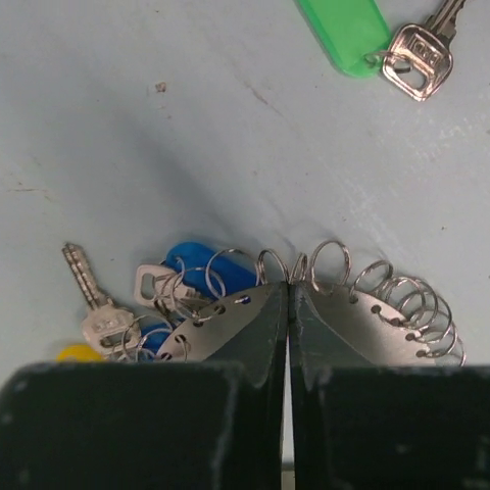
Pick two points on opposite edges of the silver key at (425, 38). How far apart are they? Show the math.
Actual size ≈ 2.1 cm
Endpoints: (407, 25), (453, 59)
Size in pixels = √((453 − 407)² + (59 − 25)²) = 57 px
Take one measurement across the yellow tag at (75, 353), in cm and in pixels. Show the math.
Actual size ≈ 1.9 cm
Endpoints: (59, 353), (97, 353)
Size in pixels = 97 − 59 = 38 px
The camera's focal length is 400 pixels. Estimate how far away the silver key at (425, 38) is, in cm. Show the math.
Distance = focal length × actual size / size in pixels = 400 × 2.1 / 57 = 14.7 cm
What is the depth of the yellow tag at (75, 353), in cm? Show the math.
Distance = focal length × actual size / size in pixels = 400 × 1.9 / 38 = 20.0 cm
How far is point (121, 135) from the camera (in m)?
0.154
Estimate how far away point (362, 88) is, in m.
0.149
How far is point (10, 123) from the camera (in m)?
0.152
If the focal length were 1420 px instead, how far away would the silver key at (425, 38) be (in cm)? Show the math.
Distance = focal length × actual size / size in pixels = 1420 × 2.1 / 57 = 52.3 cm
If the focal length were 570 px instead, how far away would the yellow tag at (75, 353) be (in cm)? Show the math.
Distance = focal length × actual size / size in pixels = 570 × 1.9 / 38 = 28.5 cm
